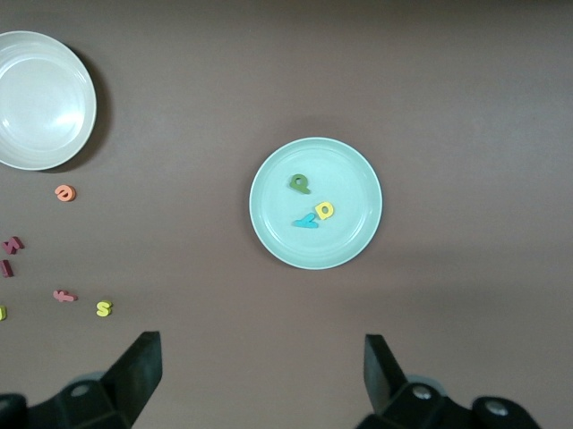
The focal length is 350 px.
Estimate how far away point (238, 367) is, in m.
0.57
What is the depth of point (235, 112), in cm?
52.9
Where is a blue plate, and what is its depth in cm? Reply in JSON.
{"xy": [323, 165], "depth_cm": 53.2}
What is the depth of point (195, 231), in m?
0.55
